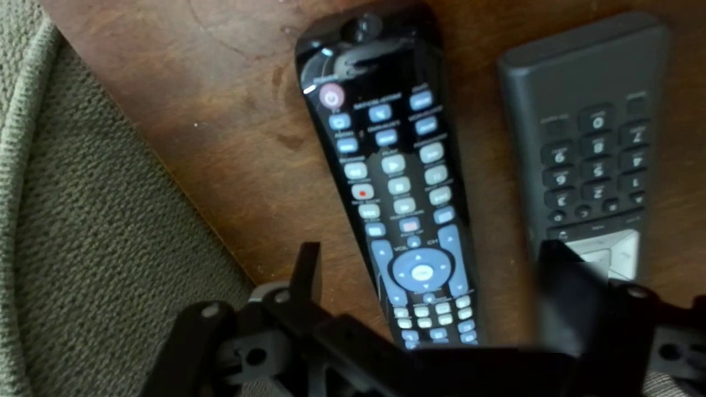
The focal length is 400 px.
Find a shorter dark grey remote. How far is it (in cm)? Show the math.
Pixel: (584, 99)
Edge pixels: (513, 132), (653, 148)
Size in pixels = sqrt((653 - 513)^2 + (148 - 132)^2) = 141 px
Real size ≈ 4.7 cm
Depth = focal length * real size / size in pixels = 400 * 4.7 / 141 = 13.3 cm
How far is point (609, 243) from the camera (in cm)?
16.5
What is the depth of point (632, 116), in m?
0.135
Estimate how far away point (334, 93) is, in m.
0.131
